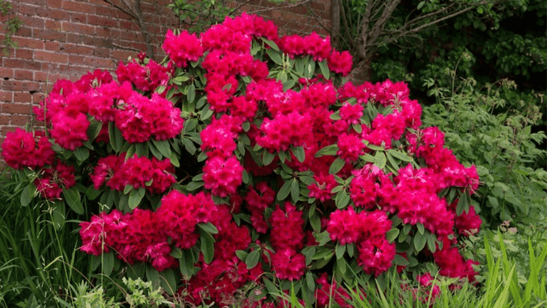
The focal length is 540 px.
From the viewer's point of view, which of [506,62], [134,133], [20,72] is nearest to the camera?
[134,133]

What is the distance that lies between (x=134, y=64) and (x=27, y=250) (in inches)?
42.2

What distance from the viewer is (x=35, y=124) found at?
391 centimetres

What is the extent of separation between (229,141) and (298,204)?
1.92ft

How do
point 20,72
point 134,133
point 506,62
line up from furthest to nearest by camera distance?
point 506,62, point 20,72, point 134,133

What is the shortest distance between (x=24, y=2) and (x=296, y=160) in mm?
2476

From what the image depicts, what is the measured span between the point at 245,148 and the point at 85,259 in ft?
3.12

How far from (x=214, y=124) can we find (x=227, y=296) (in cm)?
78

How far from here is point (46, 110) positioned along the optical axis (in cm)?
294

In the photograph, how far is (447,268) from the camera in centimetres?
269

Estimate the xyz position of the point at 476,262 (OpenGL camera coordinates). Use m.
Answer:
(1.06, -0.56, -2.83)

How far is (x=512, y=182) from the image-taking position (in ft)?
13.1

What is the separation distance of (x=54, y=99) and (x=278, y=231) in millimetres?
1253

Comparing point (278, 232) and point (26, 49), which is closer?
point (278, 232)

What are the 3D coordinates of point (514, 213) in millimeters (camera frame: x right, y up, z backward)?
(1716, -422, -3863)

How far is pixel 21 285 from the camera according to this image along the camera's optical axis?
8.11 feet

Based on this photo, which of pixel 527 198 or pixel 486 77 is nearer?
pixel 527 198

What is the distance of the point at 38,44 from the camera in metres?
3.89

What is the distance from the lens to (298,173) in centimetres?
262

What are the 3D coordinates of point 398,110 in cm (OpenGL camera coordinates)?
(67, 23, -289)

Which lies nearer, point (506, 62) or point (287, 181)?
point (287, 181)

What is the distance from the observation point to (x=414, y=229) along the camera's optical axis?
2.56 meters

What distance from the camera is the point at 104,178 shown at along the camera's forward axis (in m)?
2.50
